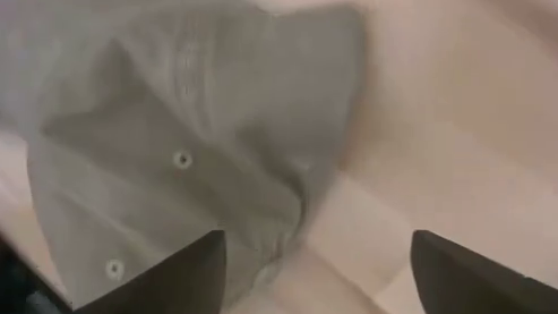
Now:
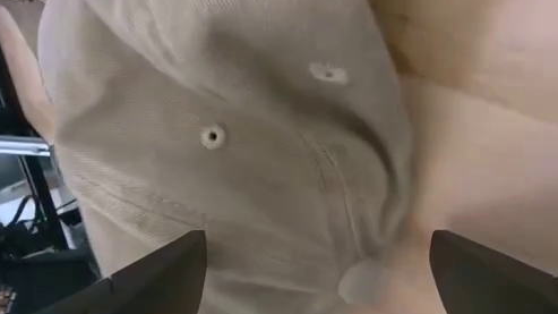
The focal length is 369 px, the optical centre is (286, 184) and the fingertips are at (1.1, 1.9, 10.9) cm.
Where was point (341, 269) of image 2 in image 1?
[261, 265]
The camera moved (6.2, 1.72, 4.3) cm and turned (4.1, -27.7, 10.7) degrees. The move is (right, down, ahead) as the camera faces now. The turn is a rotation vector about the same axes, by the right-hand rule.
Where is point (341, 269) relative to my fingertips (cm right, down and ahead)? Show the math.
In image 1: (261, 265)
Lens distortion: small
Without the rotation = (261, 265) rotated by (-4.1, 27.7, -10.7) degrees = (471, 289)
Shift in x = 471 - 341 = 130 px
Pixels from centre = 471 - 286 = 185 px
Depth = (focal length * move right - pixels from centre * move ahead) / shift = (369 * 6.2 - 185 * 4.3) / 130 = (2287.8 - 795.5) / 130 = 1492.3 / 130 = 11.5 cm
Right of the camera = (x - centre x) * depth / focal length = (341 - 286) * 11.5 / 369 = 1.7 cm
Down from the camera = (y - centre y) * depth / focal length = (269 - 184) * 11.5 / 369 = 2.6 cm
From the fingertips = (right, down, depth) - fingertips = (1.7, 2.6, 11.5) - (1.1, 1.9, 10.9) = (0.6, 0.7, 0.6) cm
Would the fingertips close on that exact spot? yes
